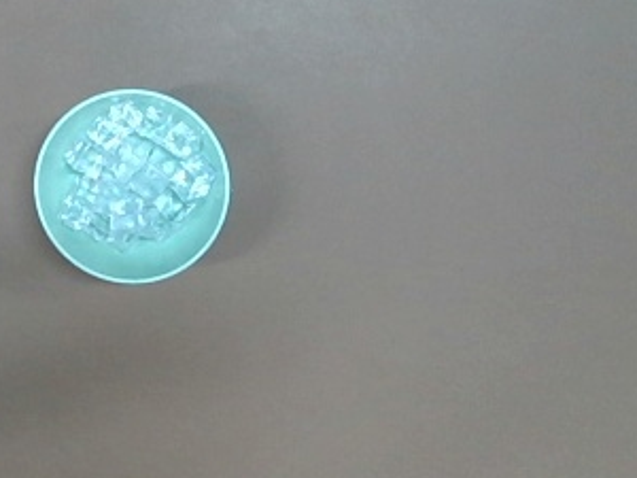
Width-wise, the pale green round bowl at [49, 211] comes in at 13.5 centimeters.
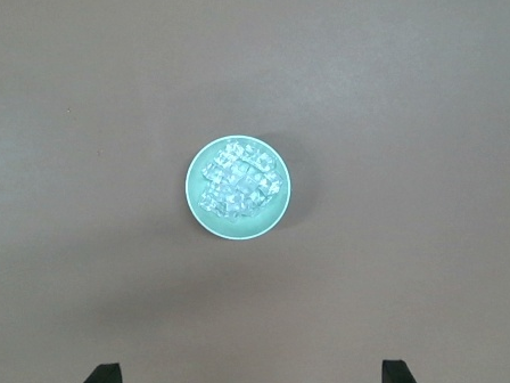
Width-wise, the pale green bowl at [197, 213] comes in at 13.6 centimeters.
